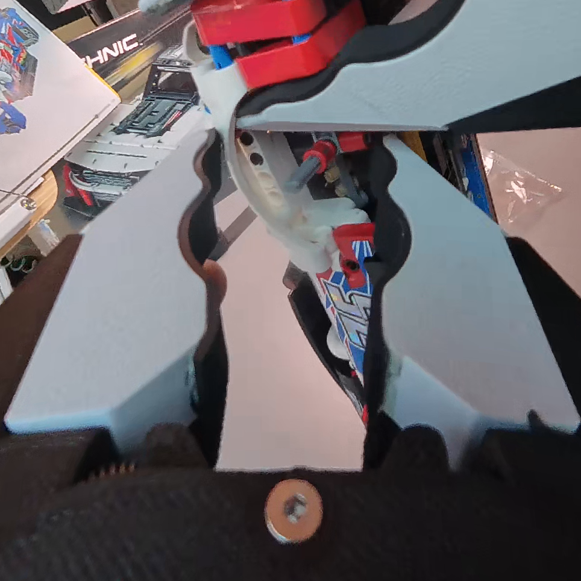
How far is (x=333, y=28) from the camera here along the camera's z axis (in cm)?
11.1

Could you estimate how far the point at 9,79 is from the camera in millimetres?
445

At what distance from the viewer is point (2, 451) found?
0.215 ft

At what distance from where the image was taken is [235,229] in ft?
1.908

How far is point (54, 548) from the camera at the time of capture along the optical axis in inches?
2.15

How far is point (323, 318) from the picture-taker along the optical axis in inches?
8.86

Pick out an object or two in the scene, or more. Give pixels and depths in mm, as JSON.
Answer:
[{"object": "red block", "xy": [270, 20], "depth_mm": 101}]

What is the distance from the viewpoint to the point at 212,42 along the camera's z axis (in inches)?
4.37

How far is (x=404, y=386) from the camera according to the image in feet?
0.246

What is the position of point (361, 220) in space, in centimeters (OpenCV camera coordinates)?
(2.2, -2.4, 15.2)

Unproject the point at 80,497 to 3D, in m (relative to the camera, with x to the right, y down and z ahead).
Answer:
(-0.022, 0.020, 0.058)
